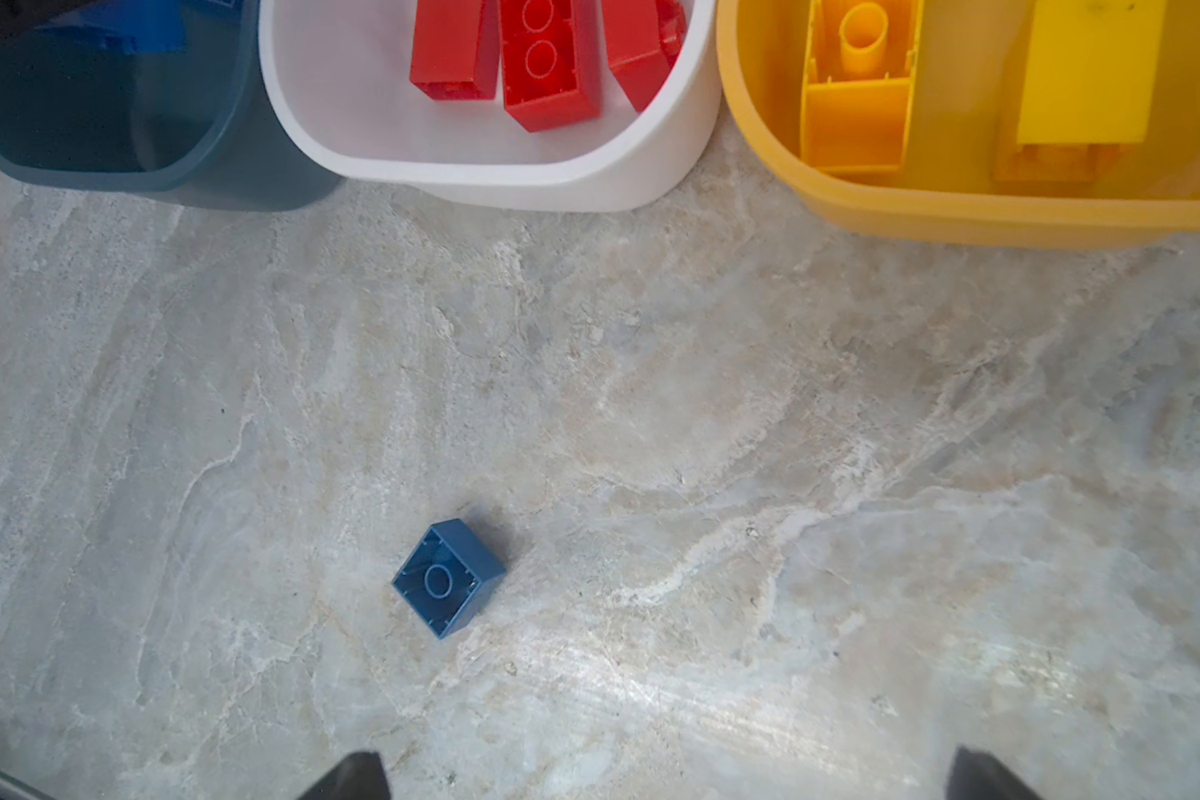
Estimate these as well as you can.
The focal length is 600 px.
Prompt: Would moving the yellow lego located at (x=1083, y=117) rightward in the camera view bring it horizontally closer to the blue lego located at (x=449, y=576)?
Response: No

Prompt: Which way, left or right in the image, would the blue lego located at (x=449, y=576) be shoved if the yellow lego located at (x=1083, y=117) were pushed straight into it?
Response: Left

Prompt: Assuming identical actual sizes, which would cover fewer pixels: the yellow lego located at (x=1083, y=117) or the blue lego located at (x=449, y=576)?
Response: The blue lego

